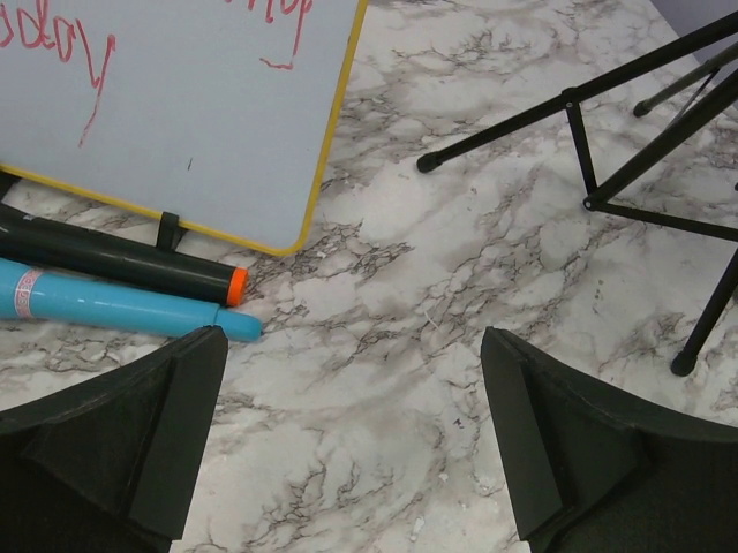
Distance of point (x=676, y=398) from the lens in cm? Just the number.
44.6
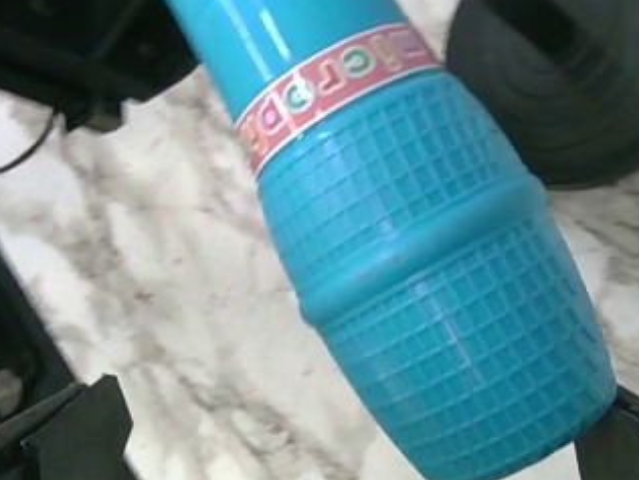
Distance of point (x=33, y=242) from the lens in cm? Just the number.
53.5
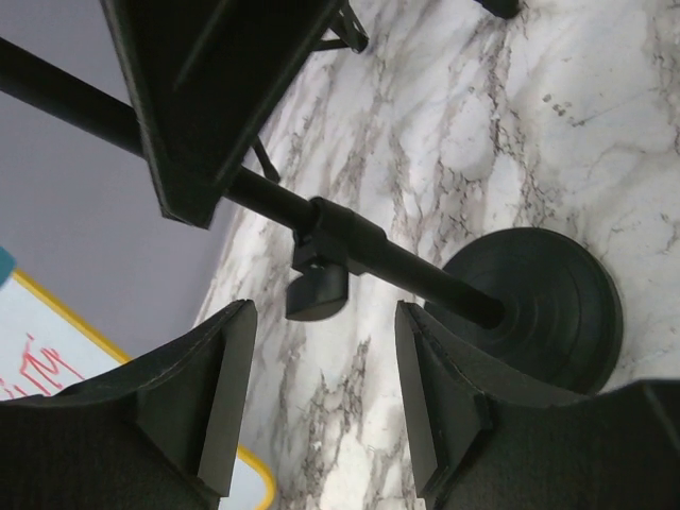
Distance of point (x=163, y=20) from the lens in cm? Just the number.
10.3
